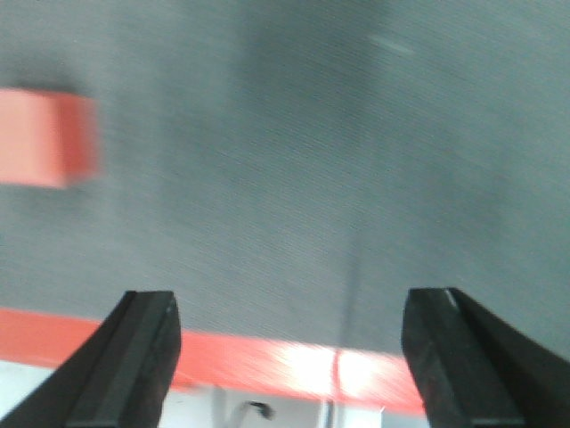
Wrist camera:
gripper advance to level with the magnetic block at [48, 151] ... 87 millimetres.
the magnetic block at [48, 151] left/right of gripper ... Left.
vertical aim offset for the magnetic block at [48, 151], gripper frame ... Up 21 millimetres.
